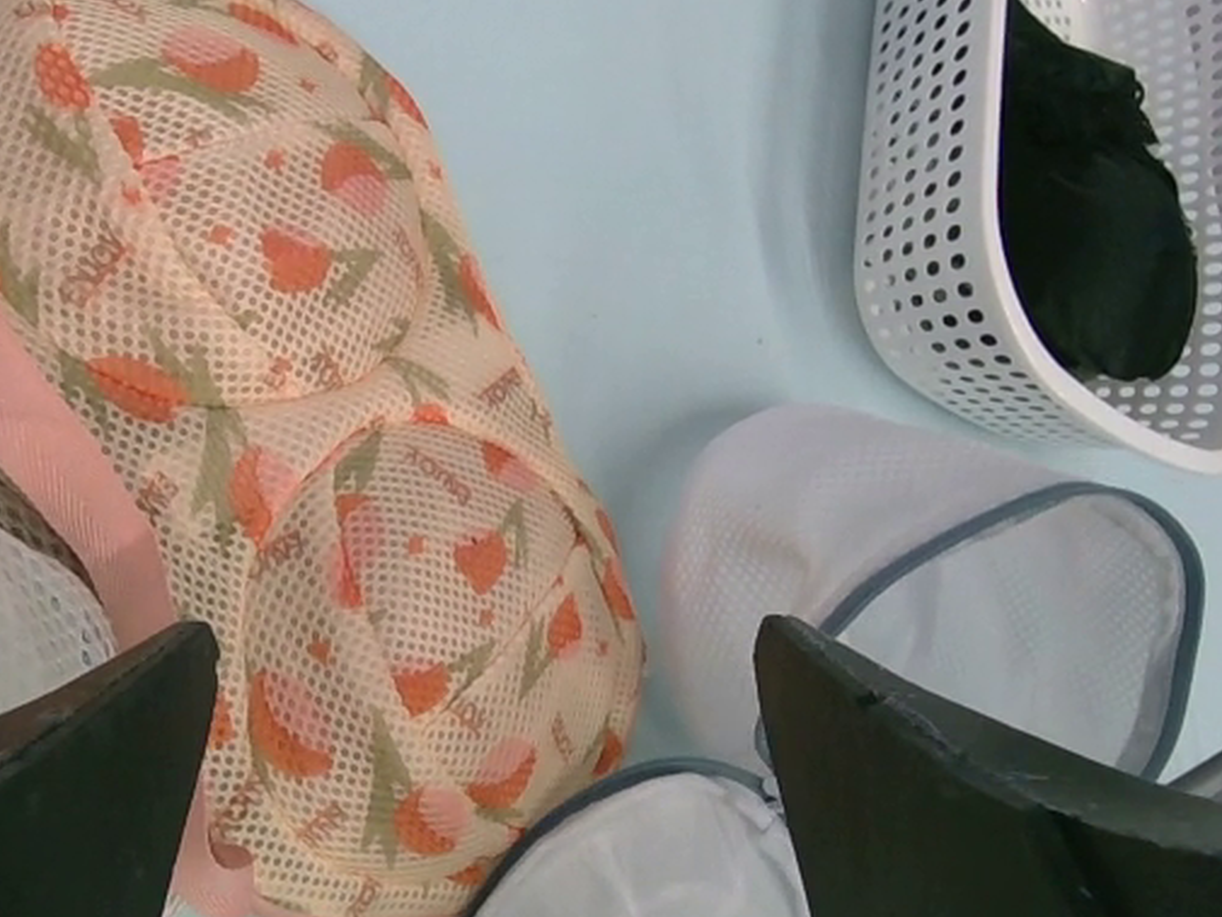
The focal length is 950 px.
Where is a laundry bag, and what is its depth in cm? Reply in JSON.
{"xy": [1015, 589], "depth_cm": 37.3}
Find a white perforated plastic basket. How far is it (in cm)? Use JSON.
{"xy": [1160, 3], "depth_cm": 54.3}
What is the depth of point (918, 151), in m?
0.401
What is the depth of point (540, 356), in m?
0.355
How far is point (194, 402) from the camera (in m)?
0.242
